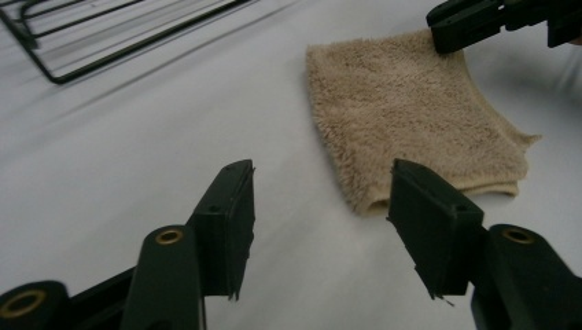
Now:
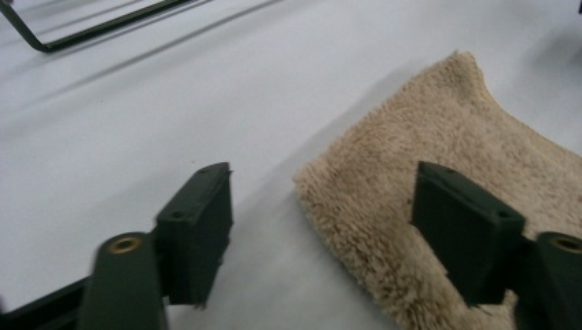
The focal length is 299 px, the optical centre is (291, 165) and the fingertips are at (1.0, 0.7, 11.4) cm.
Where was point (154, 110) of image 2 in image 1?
[144, 120]
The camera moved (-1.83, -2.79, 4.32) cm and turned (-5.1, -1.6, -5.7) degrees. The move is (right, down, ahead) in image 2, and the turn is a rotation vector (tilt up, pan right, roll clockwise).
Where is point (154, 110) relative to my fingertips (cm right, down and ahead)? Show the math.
Same point in image 1: (144, 120)
Lens distortion: small
Without the rotation = (144, 120) rotated by (5.1, 1.6, 5.7) degrees = (158, 79)
Disparity in y = 79 - 110 = -31 px
Pixels from centre = 79 - 165 = -86 px
Depth = (focal length * move down - pixels from centre * move ahead) / disparity = (299 * (-2.79) - (-86) * 4.32) / (-31) = (-834.21 - (-371.52)) / (-31) = -462.69 / (-31) = 14.9 cm
Right of the camera = (x - centre x) * depth / focal length = (154 - 291) * 14.9 / 299 = -6.8 cm
Down from the camera = (y - centre y) * depth / focal length = (110 - 165) * 14.9 / 299 = -2.7 cm
Offset = (right, down, depth) - fingertips = (-6.8, -2.7, 14.9) - (1.0, 0.7, 11.4) = (-7.8, -3.4, 3.5) cm
Between the fingers? no
